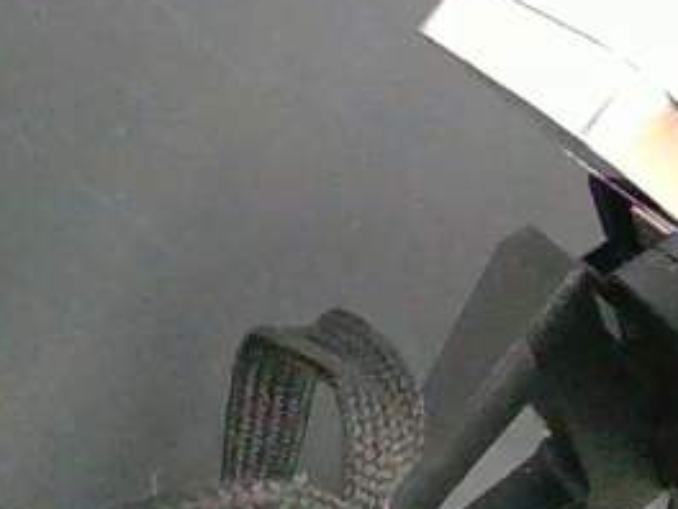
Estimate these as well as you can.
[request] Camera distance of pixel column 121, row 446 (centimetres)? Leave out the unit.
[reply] 23.6
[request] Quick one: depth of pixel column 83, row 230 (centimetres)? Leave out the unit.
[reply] 25.7
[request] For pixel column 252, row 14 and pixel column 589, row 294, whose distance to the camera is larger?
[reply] pixel column 252, row 14
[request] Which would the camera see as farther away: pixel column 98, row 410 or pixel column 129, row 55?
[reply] pixel column 129, row 55
